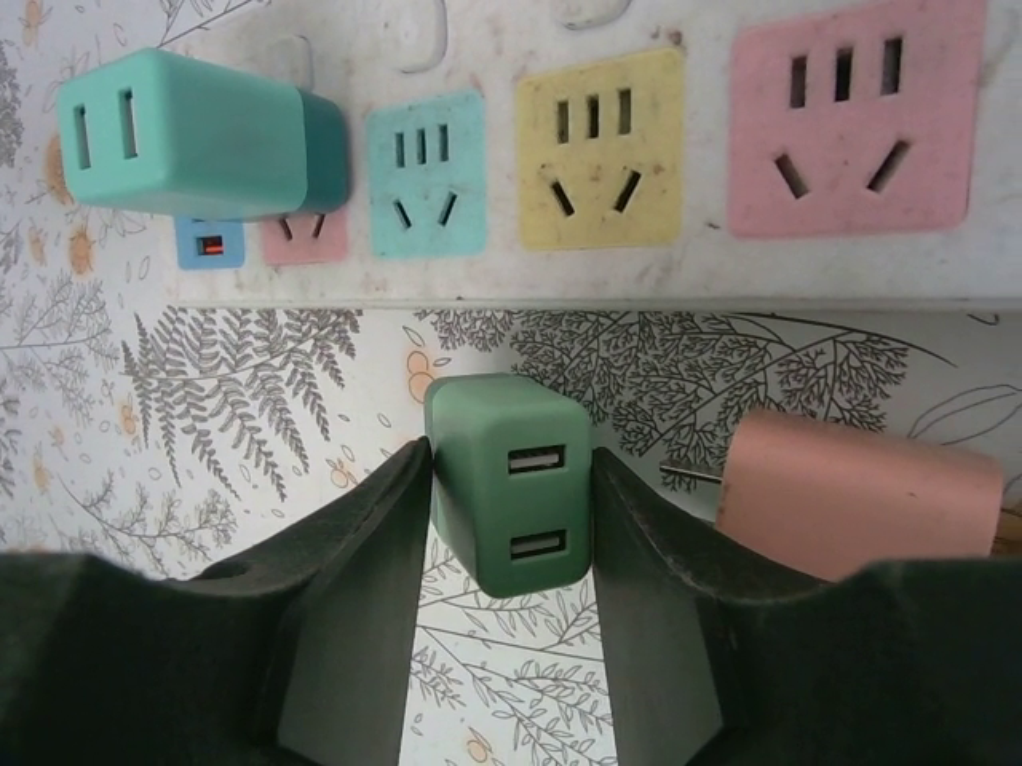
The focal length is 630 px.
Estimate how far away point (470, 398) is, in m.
0.135
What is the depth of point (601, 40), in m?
0.113
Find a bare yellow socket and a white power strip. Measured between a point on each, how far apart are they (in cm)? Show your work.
Bare yellow socket: pixel (598, 123), depth ≈ 11.8 cm
White power strip: pixel (377, 55), depth ≈ 14.2 cm
Gap in the image plane ≈ 5.3 cm
Depth gap = 14.2 − 11.8 = 2.4 cm
Total distance = √(gap in the image plane² + depth gap²) = √(5.3² + 2.4²) = 5.8 cm
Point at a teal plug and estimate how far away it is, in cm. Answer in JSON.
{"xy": [168, 134], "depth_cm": 11.4}
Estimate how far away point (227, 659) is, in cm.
5.1
